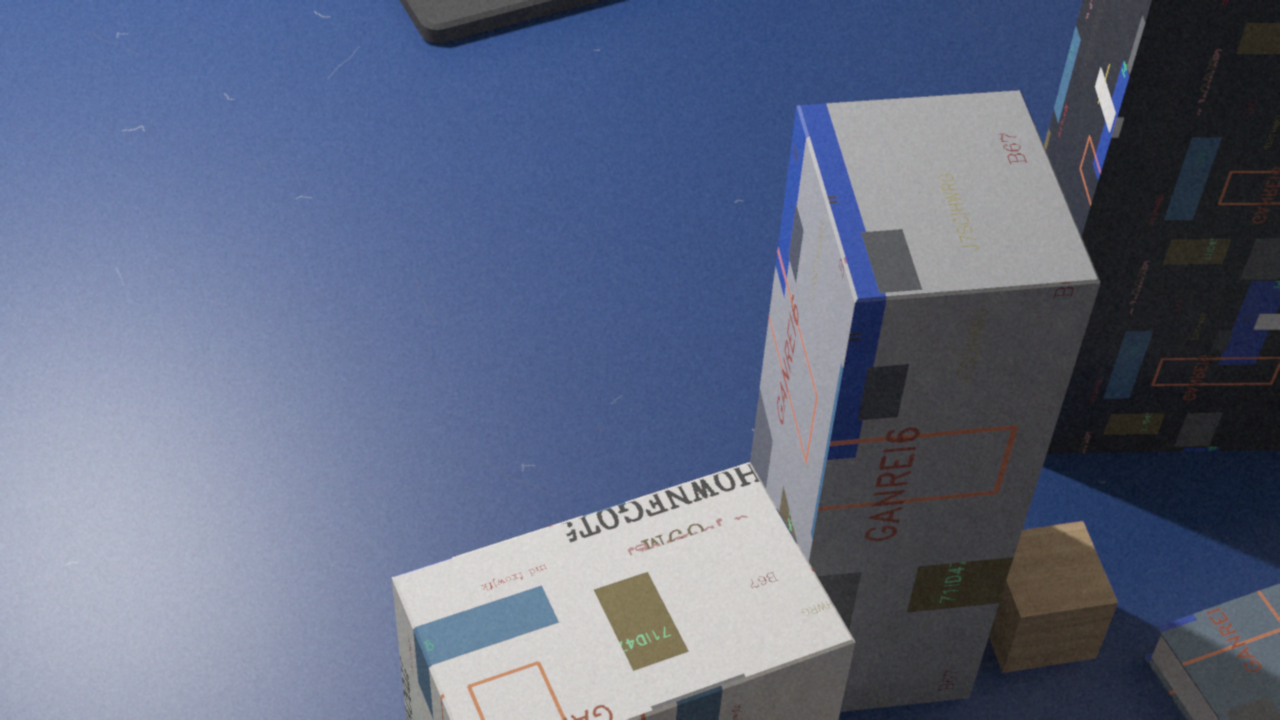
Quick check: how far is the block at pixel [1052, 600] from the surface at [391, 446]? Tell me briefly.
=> Best guess: 25.4cm.
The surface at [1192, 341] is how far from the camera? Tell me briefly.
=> Roughly 69.5cm from the viewpoint.
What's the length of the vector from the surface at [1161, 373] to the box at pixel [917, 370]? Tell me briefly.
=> approx 21.6cm
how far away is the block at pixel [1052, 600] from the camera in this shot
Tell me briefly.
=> Roughly 65.5cm.
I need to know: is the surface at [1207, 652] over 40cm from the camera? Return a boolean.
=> true
